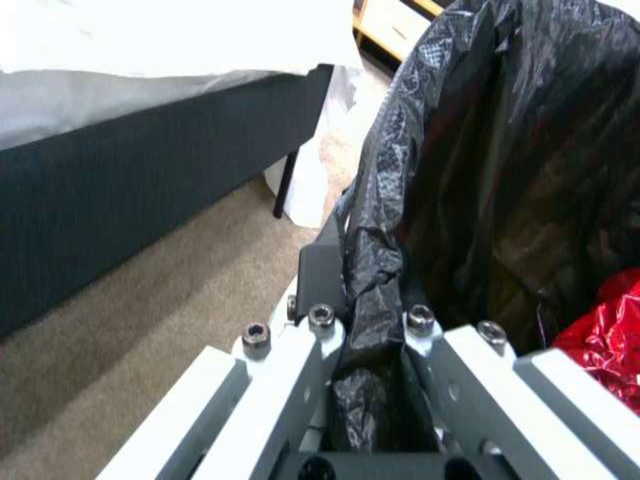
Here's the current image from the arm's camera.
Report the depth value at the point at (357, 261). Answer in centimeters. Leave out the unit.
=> 10.6
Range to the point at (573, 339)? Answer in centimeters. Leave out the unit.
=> 18.7
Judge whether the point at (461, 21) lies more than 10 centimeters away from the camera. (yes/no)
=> yes
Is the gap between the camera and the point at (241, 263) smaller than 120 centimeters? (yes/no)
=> yes
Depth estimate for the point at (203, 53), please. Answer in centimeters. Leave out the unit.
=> 36.1
